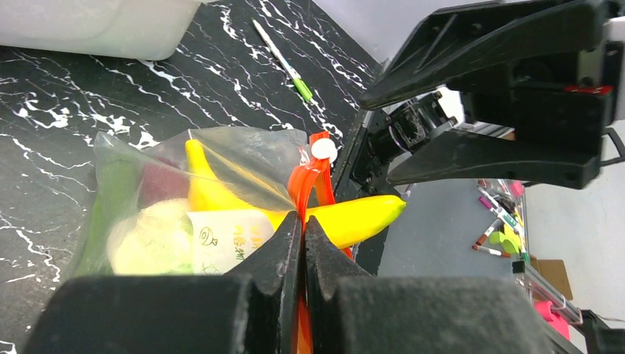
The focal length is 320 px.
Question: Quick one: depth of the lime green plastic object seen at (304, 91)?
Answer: 54.3 centimeters

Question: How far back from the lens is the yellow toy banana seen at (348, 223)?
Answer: 20.2 centimeters

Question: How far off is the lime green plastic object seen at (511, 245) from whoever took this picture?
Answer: 73.8 centimeters

